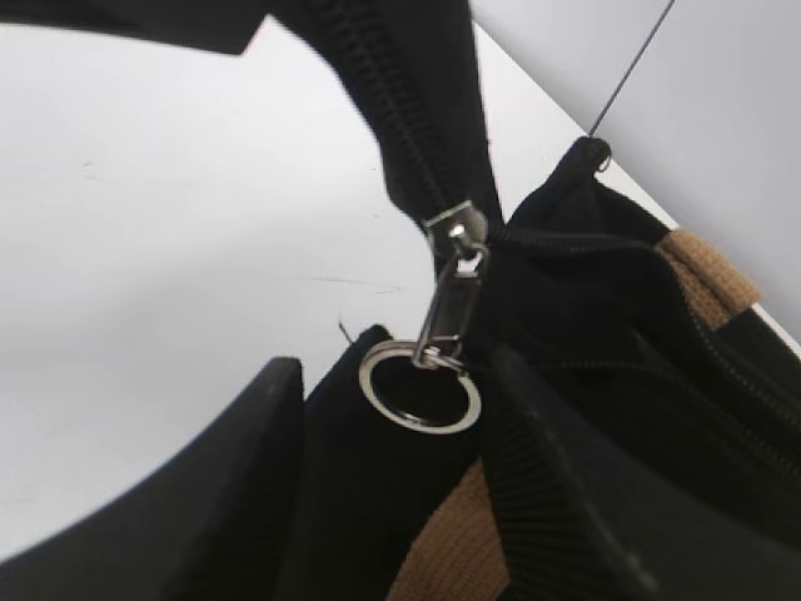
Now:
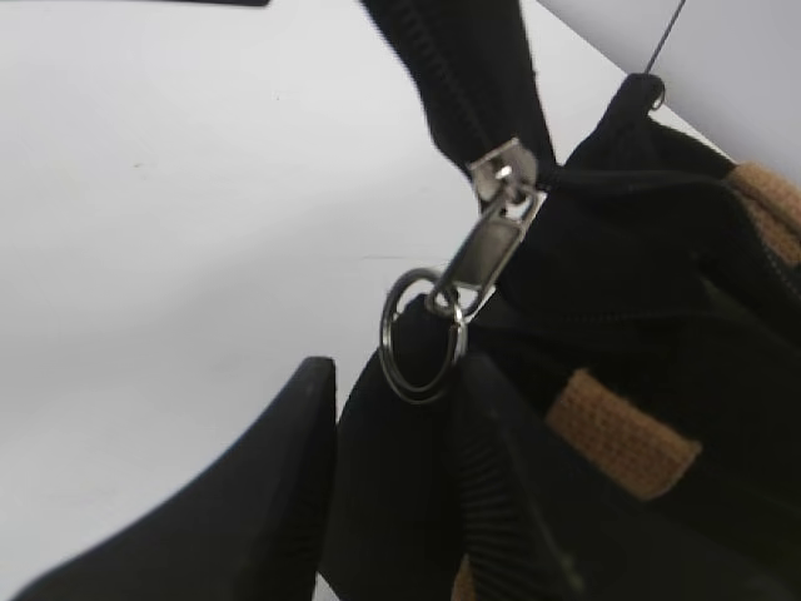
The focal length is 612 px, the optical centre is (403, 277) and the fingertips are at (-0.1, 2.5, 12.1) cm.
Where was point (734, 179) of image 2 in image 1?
[667, 244]
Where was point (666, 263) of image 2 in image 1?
[604, 316]
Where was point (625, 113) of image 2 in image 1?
[572, 173]
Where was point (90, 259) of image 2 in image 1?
[25, 257]
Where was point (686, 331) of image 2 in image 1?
[618, 381]
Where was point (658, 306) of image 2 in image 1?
[595, 355]
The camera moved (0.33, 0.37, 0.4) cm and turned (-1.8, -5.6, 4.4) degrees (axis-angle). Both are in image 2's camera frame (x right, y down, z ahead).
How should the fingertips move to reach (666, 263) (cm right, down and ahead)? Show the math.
Same point in image 1: (604, 316)
Lens distortion: small, but the shift is too small to rely on once the turn is undone
Depth ≈ 12.2 cm
Right of the camera = (x − centre x) × depth / focal length = (666 − 403) × 12.2 / 612 = 5.2 cm
Down from the camera = (y − centre y) × depth / focal length = (263 − 277) × 12.2 / 612 = -0.3 cm
From the fingertips = (right, down, depth) − fingertips = (5.2, -0.3, 12.2) − (-0.1, 2.5, 12.1) = (5.3, -2.8, 0.1) cm
Between the fingers? no
